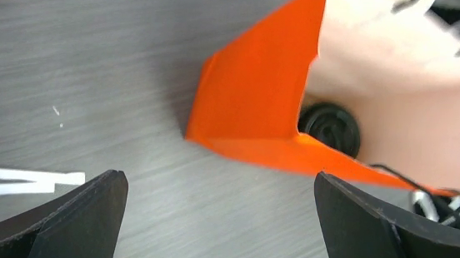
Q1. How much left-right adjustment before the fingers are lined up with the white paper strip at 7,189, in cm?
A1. 24.0 centimeters left

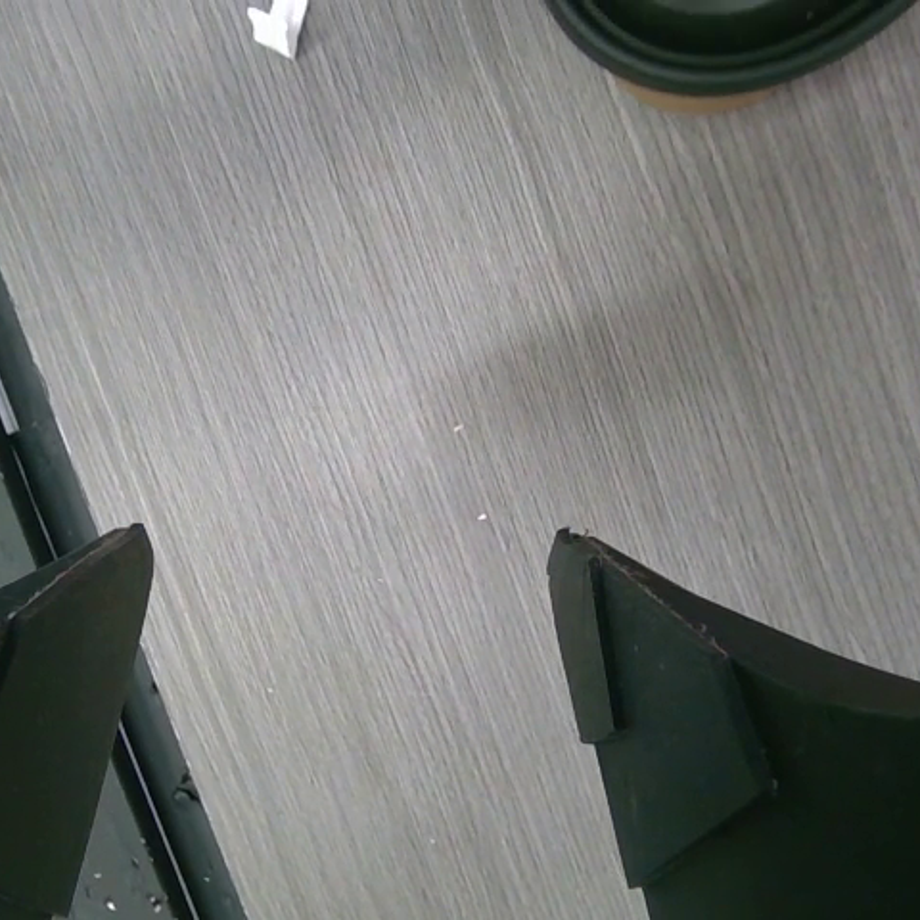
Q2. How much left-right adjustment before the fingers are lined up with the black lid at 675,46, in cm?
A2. 6.5 centimeters right

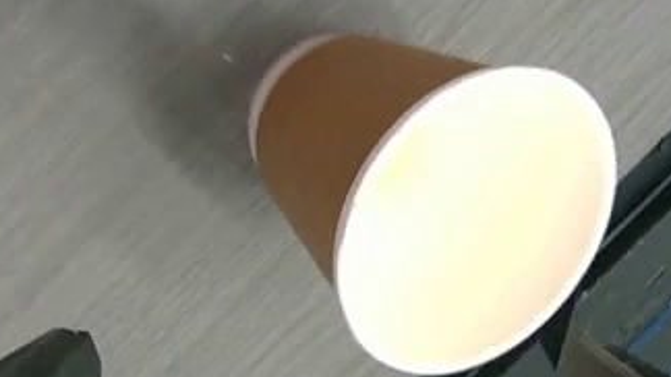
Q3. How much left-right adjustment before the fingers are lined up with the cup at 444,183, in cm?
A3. 2.7 centimeters right

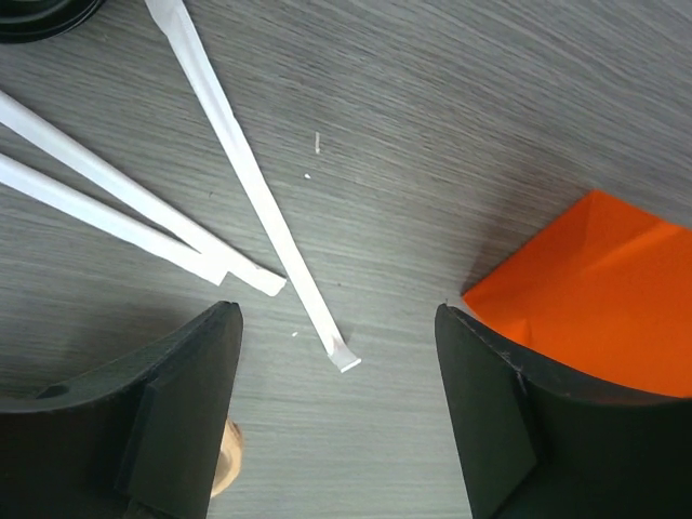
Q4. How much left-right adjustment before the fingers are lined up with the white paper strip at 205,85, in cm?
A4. 5.9 centimeters left

